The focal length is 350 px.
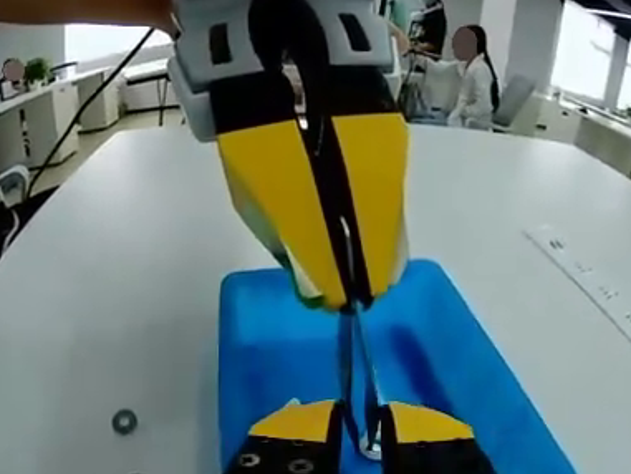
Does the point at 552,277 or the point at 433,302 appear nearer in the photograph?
the point at 433,302

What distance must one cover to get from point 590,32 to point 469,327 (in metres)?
5.795

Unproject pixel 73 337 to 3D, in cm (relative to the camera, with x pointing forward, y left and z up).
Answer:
(19.3, 17.0, -6.6)

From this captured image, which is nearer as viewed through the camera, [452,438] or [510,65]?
[452,438]

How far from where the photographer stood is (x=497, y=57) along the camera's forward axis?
3.248 metres

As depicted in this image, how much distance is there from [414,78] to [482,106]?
18.62 inches

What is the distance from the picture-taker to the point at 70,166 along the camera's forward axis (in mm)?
2472

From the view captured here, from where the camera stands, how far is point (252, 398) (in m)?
0.169

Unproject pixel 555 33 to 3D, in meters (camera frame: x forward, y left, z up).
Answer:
(2.963, -2.781, 2.524)

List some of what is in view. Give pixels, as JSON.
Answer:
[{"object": "tweezers", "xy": [348, 338]}]

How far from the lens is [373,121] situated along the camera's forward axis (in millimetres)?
90

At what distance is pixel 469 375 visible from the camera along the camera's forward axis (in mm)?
150

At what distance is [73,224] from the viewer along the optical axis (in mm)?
314

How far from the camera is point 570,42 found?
3.340 meters

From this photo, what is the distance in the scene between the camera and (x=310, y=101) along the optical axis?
10.1 centimetres

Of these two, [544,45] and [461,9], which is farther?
[461,9]

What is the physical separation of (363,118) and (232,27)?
5.9 cm

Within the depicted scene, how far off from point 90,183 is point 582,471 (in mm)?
570
